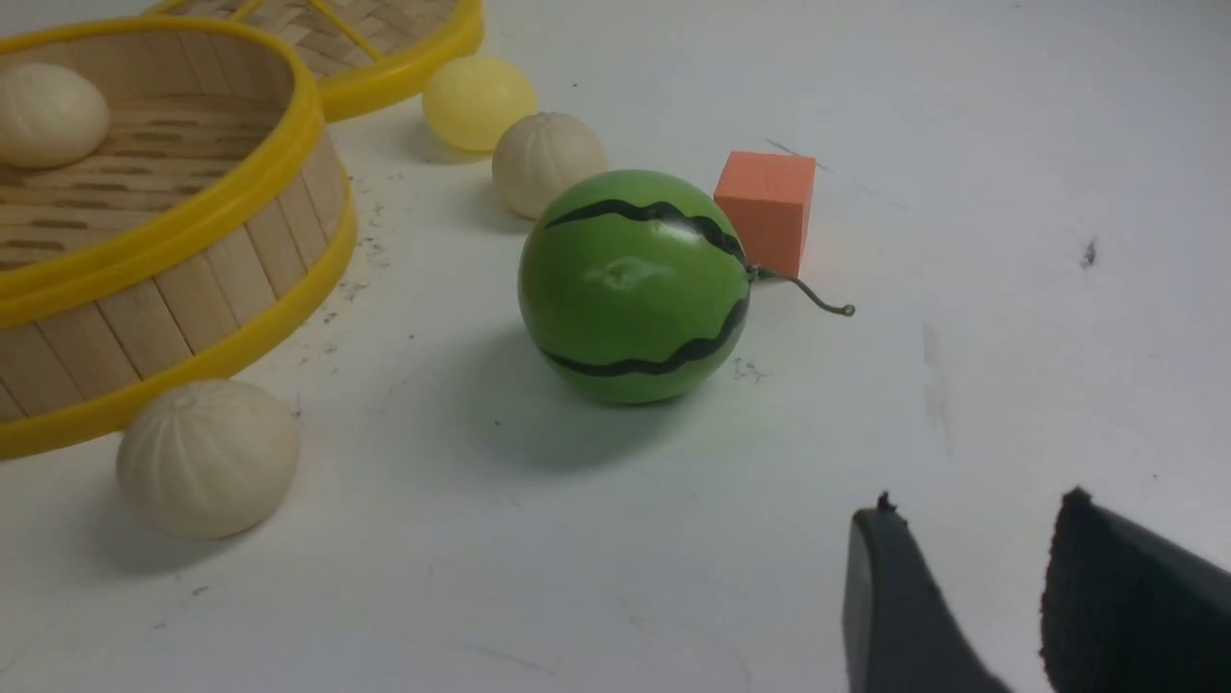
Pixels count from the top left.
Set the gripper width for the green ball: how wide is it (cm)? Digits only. 6.9
